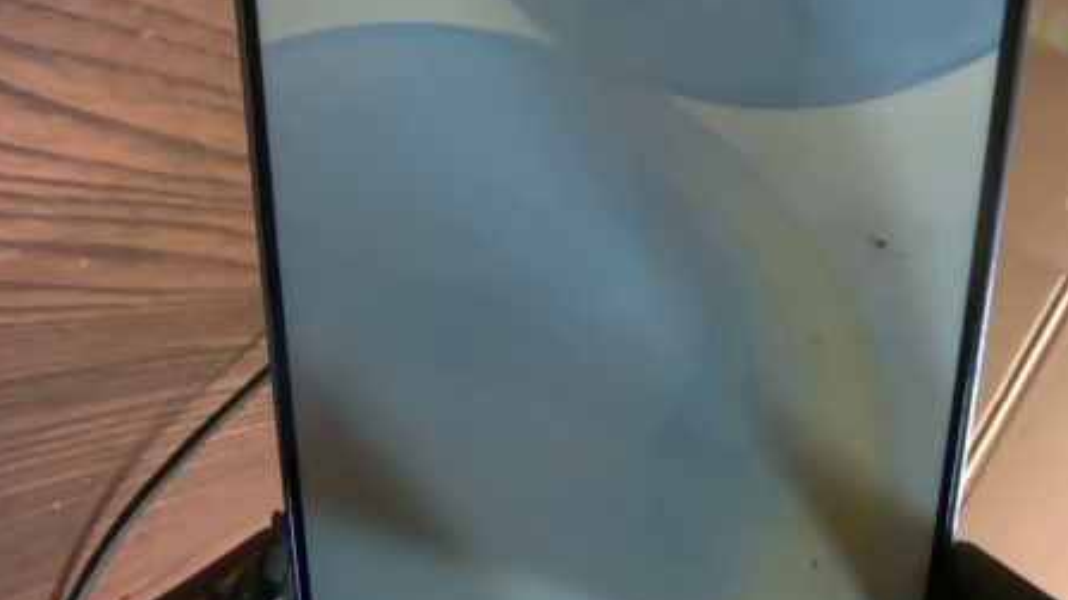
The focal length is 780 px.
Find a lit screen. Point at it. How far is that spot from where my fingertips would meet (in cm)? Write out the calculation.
Where the fingertips would meet: pixel (620, 572), depth ≈ 9.5 cm
Lit screen: pixel (627, 321), depth ≈ 8.1 cm
Forward = object depth − fingertip depth = 8.1 − 9.5 = -1.4 cm
Right of the fingertips ≈ 0.1 cm
Down from the fingertips ≈ -3.1 cm
Straight-line distance = √(forward² + right² + down²) = √((-1.4)² + 0.1² + (-3.1)²) = 3.4 cm
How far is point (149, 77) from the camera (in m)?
0.176
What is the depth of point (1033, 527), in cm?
89.1
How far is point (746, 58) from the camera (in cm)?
7.5
